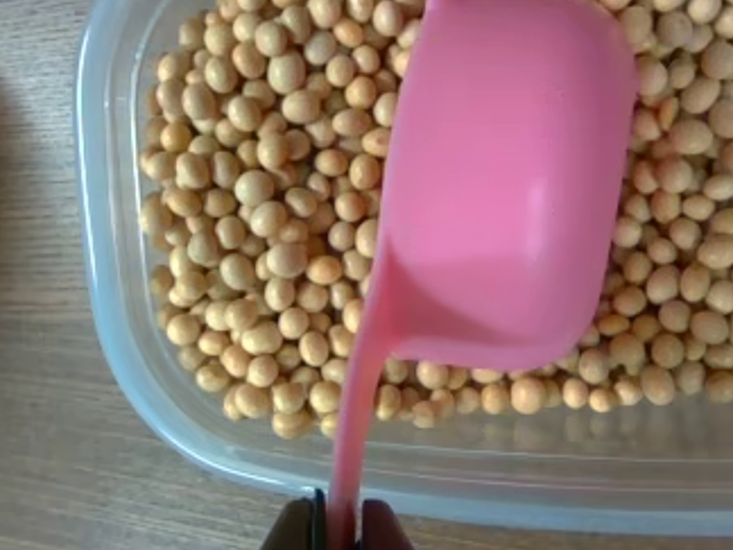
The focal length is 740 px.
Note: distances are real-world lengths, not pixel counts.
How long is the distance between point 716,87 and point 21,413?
23.8cm

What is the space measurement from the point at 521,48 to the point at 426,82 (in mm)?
15

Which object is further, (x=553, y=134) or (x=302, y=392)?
(x=302, y=392)

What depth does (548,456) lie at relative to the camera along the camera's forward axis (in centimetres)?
13.8

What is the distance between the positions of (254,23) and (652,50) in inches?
2.92

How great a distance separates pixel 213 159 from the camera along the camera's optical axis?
144 mm

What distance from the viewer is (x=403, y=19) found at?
13.9 centimetres

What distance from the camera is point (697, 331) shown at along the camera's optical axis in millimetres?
144

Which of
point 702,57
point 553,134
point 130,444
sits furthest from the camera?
point 130,444

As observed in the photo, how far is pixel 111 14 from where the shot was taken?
13.9 cm

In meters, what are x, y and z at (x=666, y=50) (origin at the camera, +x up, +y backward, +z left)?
(0.041, -0.134, -0.054)

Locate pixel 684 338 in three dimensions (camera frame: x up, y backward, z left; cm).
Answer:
(-1.3, -14.8, -6.3)

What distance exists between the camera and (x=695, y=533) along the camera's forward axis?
0.122 m

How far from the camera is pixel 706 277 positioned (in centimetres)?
14.4

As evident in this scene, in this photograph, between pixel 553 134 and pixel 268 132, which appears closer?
pixel 553 134

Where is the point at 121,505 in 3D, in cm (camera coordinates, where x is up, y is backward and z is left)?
(-7.9, -24.8, 8.4)

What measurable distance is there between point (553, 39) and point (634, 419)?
7.5 centimetres

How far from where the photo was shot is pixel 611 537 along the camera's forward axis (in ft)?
0.646

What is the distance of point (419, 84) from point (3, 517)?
0.241 metres

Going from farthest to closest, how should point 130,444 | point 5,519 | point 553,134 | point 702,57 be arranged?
point 5,519, point 130,444, point 702,57, point 553,134

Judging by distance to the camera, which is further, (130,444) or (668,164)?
(130,444)

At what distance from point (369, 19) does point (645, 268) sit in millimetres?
72

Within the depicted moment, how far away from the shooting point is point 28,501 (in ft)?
0.856
